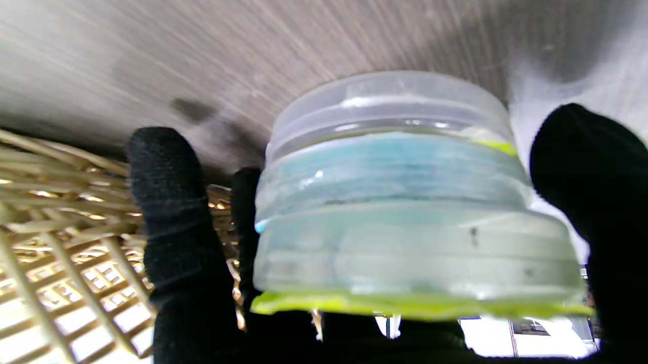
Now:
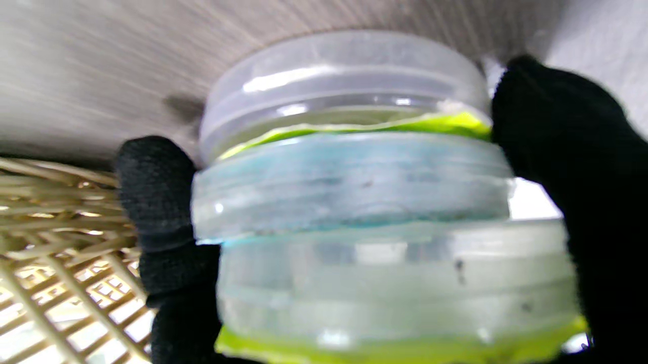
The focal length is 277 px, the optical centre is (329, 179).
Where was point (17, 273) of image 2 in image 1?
[15, 247]
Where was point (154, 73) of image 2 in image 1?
[189, 58]
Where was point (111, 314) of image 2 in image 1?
[103, 300]
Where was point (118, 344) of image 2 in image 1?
[105, 332]
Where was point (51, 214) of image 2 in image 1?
[56, 194]
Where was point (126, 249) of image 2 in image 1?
[126, 235]
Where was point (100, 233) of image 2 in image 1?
[102, 218]
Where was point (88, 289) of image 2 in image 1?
[83, 272]
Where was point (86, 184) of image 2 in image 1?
[94, 170]
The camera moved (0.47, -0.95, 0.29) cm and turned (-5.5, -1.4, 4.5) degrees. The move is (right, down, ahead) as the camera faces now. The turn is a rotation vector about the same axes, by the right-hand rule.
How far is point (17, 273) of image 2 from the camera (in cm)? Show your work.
In image 1: (15, 247)
Lens distortion: too large to triangulate
Estimated depth ≈ 8.6 cm
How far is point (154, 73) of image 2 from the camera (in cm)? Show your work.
In image 1: (189, 58)
Lens distortion: small
Corrected for the turn = (189, 58) rotated by (5.5, 1.4, -4.5) degrees = (181, 38)
Parallax in y = 38 - 73 = -35 px
Pixels from centre = 38 - 179 = -141 px
Depth = (focal length · move down - pixels from centre · move ahead) / parallax = (277 · (-0.95) - (-141) · 0.29) / (-35) = (-263.15 - (-40.89)) / (-35) = -222.26 / (-35) = 6.4 cm
